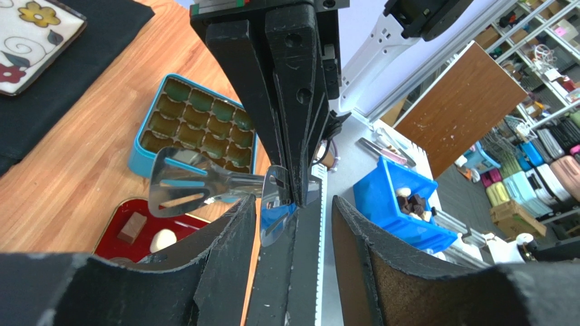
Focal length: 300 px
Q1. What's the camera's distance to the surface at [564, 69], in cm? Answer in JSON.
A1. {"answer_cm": 379.1}

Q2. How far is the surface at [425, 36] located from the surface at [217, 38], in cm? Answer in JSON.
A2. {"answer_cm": 38.6}

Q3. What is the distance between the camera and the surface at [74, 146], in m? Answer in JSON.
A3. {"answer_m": 0.406}

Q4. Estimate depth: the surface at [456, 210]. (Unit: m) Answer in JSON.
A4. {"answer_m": 2.907}

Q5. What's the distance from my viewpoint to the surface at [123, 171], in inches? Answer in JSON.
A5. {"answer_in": 16.8}

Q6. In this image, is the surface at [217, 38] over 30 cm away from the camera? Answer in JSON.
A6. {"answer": false}

